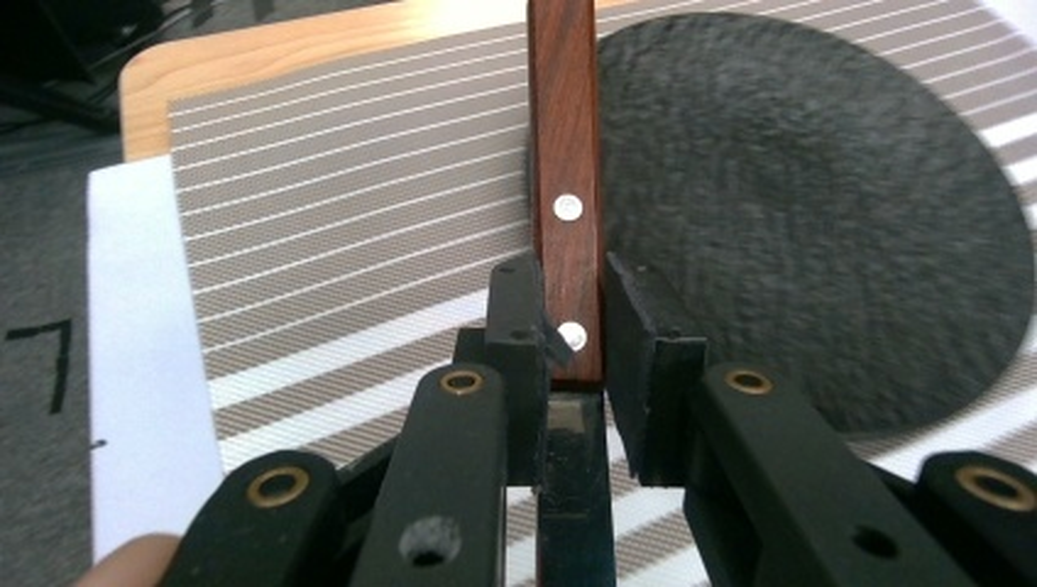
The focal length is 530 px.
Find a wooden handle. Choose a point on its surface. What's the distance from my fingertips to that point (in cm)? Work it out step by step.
Where the fingertips would meet: at (566, 303), depth ≈ 11.2 cm
Wooden handle: at (563, 57), depth ≈ 11.2 cm
Forward = object depth - fingertip depth = 11.2 - 11.2 = 0.0 cm
Right of the fingertips ≈ 0.0 cm
Down from the fingertips ≈ -5.2 cm
Distance = sqrt(forward^2 + right^2 + down^2) = sqrt(0.0^2 + 0.0^2 + (-5.2)^2) = 5.2 cm
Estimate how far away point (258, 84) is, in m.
0.26
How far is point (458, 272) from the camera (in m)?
0.22
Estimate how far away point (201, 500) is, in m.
0.17
